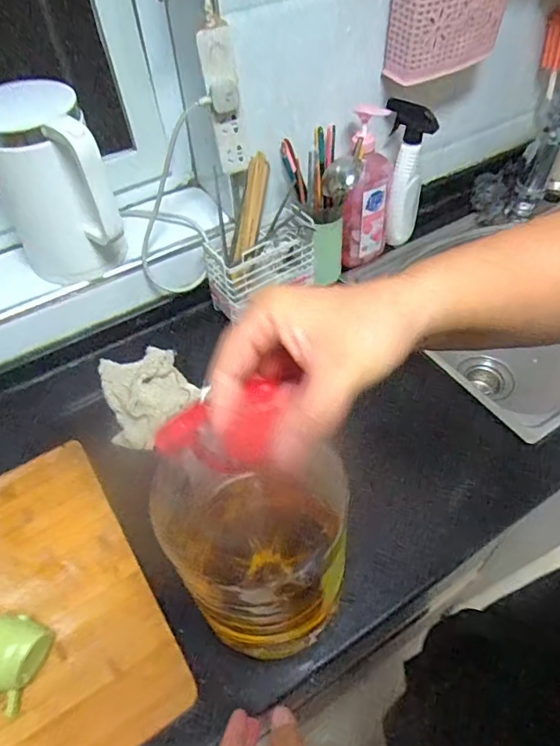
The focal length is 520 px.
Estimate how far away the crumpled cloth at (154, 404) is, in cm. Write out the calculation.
Edge pixels: (101, 392), (201, 392)
Actual span: about 14.4 cm
Span in the image = 201 - 101 = 100 px
Distance from the camera = focal length * actual span / span in the image = 520 * 14.4 / 100 = 74.9 cm
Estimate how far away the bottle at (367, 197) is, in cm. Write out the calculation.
Edge pixels: (377, 106), (359, 266)
Actual span: about 26.1 cm
Span in the image = sqrt((377 - 359)^2 + (266 - 106)^2) = 161 px
Distance from the camera = focal length * actual span / span in the image = 520 * 26.1 / 161 = 84.3 cm
